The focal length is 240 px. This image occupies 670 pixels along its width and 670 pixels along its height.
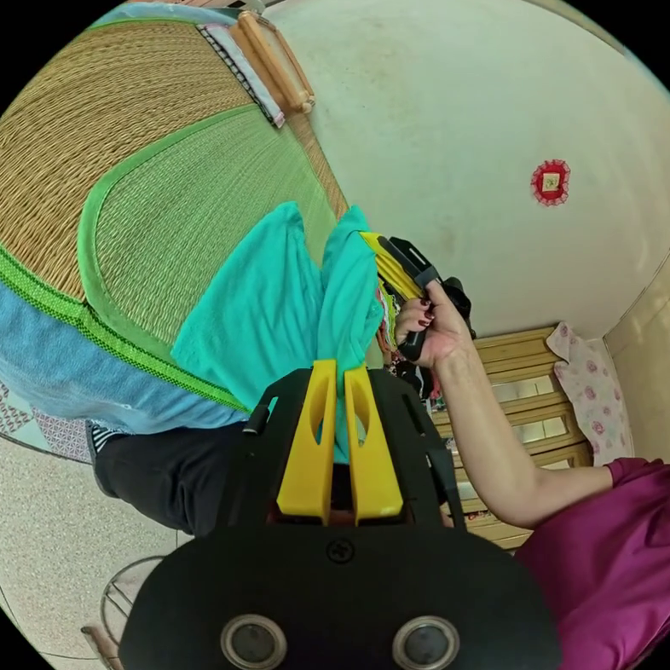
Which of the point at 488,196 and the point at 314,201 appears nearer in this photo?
the point at 314,201

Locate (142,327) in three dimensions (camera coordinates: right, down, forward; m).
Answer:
(-0.155, -0.011, 0.157)

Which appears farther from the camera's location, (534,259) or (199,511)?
(534,259)

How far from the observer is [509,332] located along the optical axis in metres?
2.073

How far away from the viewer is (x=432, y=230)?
1262mm

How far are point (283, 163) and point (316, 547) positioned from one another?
703 mm

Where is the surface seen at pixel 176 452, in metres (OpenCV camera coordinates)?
(-0.226, 0.157, 0.266)

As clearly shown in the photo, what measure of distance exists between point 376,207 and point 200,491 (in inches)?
52.69

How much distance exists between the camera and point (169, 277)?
0.193 m

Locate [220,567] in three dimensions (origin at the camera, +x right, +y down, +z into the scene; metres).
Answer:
(-0.028, 0.053, 0.034)

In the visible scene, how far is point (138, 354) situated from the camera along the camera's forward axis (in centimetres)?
15.2

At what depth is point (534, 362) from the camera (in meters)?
1.796

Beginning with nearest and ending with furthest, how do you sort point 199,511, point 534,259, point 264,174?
point 199,511 → point 264,174 → point 534,259

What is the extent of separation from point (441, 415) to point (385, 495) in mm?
2241

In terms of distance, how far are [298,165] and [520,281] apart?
68.77 inches

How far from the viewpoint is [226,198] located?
0.983 feet

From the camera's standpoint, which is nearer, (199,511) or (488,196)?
(199,511)

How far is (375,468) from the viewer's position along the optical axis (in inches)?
2.63

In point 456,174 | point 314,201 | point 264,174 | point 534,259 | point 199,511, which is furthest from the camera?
point 534,259

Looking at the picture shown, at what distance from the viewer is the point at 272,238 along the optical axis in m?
0.348

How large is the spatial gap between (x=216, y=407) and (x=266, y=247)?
230mm

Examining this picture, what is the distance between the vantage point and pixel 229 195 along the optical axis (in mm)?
308

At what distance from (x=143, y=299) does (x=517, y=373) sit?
2524 mm
